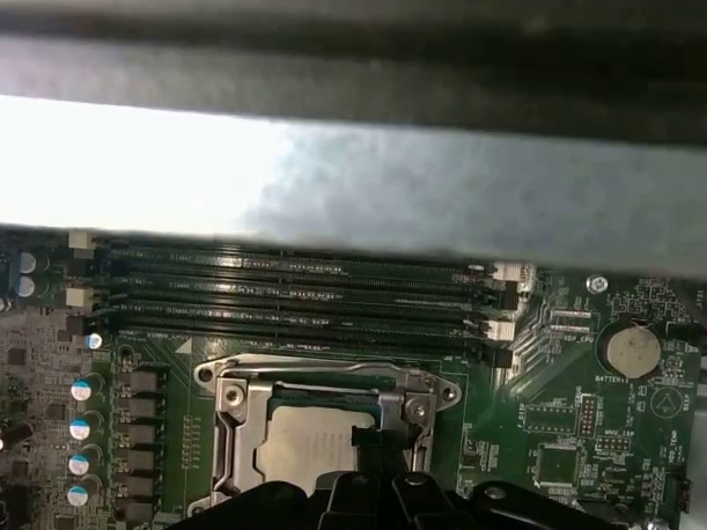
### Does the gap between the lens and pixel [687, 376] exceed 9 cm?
Yes

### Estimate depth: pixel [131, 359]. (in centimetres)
Roughly 17.8 cm

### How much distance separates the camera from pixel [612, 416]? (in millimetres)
Roughly 178 mm

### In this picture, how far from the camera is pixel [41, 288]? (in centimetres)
Roughly 17.7 cm

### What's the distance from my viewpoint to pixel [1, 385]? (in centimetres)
Roughly 18.0 cm

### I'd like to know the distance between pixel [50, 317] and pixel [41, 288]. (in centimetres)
Roughly 1.2 cm

